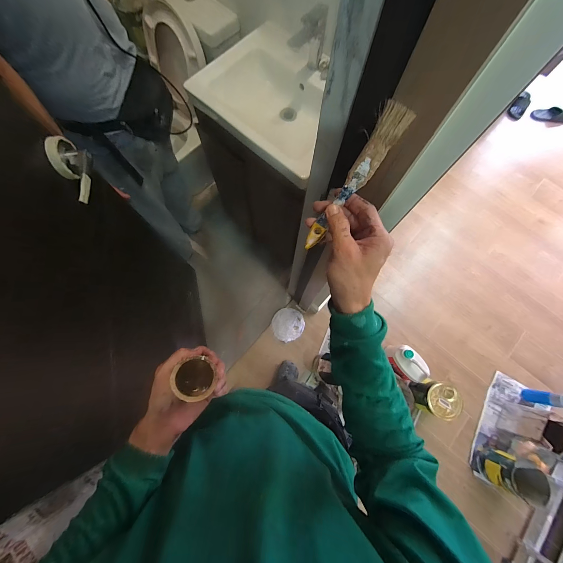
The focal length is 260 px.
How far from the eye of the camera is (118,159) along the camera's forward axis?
2.786 feet

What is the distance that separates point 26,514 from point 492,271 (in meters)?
2.26

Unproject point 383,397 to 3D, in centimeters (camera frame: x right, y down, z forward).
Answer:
(12.2, 13.9, 31.2)

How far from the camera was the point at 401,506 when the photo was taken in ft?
0.87

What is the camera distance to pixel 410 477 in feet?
0.93

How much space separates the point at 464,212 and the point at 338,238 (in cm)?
198.3

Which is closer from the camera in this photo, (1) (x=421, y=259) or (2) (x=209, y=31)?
(2) (x=209, y=31)

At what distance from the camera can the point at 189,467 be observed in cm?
34.7

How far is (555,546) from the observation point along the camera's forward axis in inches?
46.07

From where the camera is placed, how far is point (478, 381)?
1.45 metres

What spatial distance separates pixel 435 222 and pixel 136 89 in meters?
1.76

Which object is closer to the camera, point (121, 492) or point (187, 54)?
point (121, 492)

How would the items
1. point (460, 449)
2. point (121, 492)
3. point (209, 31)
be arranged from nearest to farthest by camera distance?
point (121, 492)
point (209, 31)
point (460, 449)

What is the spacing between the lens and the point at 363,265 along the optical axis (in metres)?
0.28

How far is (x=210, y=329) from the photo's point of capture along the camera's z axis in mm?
1559

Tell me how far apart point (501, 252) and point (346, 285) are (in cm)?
210.1

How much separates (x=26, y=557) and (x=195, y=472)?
24.3cm

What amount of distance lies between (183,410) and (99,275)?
0.44m

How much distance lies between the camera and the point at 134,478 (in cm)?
32.8

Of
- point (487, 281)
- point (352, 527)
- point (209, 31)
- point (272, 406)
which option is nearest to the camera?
point (352, 527)

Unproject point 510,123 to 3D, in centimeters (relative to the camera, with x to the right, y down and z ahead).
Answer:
(176.2, -122.0, 199.3)

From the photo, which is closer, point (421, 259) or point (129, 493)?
point (129, 493)

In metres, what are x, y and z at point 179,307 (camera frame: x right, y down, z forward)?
(-0.481, 0.122, 1.218)
